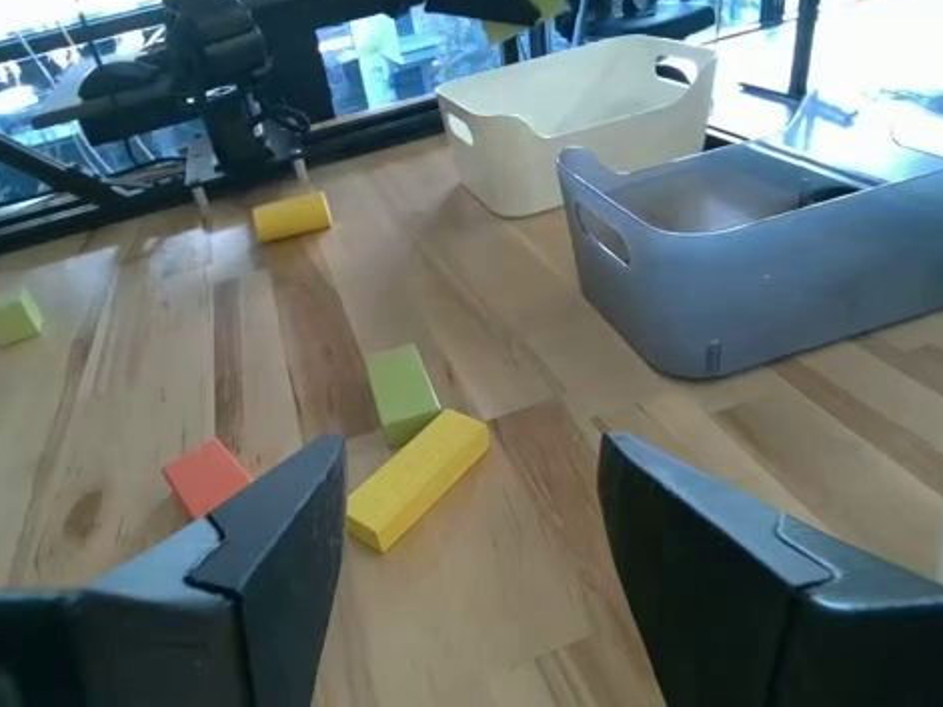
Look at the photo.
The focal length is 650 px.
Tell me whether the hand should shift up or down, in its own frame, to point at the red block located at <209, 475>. Move the gripper down.
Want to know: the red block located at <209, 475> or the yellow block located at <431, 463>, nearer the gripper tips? Should be the yellow block.
